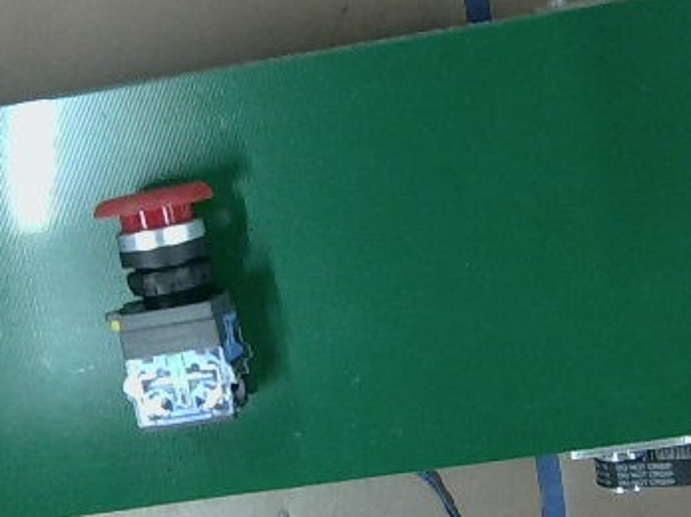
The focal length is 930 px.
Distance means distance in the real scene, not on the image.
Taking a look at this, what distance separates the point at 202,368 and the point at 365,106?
106mm

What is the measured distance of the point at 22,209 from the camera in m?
0.339

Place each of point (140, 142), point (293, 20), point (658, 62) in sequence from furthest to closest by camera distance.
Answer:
point (293, 20), point (140, 142), point (658, 62)

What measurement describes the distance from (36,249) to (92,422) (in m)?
0.066

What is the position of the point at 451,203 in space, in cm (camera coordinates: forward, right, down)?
(32.2, 3.7, -1.9)

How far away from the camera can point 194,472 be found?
0.340m

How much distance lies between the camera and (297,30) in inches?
15.35

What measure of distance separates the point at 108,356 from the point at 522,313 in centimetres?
15.0

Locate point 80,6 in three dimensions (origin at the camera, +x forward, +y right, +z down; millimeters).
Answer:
(399, -113, -107)

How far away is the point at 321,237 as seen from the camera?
0.329 metres

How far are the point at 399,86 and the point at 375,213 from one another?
0.045m

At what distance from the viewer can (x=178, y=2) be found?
0.394 m

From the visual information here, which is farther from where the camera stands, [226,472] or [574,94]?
[226,472]

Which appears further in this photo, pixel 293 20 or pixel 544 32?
pixel 293 20

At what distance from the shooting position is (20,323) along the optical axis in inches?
13.51

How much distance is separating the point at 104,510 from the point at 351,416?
9.8cm

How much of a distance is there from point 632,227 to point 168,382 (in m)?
0.167

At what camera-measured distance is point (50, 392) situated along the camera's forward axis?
344 millimetres

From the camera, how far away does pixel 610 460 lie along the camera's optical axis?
350 millimetres

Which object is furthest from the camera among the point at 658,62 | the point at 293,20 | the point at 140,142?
the point at 293,20

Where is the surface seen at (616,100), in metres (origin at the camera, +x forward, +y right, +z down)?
(0.312, 0.093, -0.054)

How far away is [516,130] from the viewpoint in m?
0.317

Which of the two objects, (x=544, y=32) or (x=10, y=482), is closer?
(x=544, y=32)
